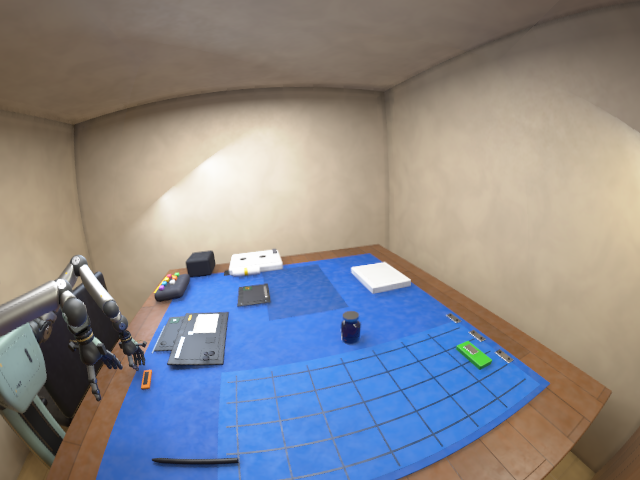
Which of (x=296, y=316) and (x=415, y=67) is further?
(x=415, y=67)

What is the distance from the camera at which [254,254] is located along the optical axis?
2.44 m

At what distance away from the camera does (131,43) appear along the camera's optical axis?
976mm

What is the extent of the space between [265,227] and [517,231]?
2323mm

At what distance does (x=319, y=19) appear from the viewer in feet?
3.83

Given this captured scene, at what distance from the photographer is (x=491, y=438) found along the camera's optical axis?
1.864 ft

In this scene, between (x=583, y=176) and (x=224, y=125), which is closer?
(x=583, y=176)

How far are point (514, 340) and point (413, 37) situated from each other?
76.09 inches

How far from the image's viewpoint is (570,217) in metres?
0.97

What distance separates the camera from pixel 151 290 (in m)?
2.60

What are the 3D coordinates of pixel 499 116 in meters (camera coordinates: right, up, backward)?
(1.185, 0.815, -1.336)

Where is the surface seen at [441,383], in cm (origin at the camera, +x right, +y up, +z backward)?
(48.1, -56.9, -86.8)

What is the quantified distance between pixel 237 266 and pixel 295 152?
4.347 feet

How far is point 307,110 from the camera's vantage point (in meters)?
2.58

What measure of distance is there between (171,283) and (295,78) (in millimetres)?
2122

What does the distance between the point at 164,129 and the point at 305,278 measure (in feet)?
6.85

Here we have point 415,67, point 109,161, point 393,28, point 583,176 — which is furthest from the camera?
point 109,161

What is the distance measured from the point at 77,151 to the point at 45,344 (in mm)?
2401

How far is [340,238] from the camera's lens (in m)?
3.02

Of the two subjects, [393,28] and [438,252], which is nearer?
[393,28]

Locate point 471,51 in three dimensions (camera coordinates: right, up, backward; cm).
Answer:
(111.0, 138.1, -137.0)

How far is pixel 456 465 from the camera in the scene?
20.27 inches

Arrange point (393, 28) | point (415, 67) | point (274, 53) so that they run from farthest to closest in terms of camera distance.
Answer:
point (415, 67), point (274, 53), point (393, 28)
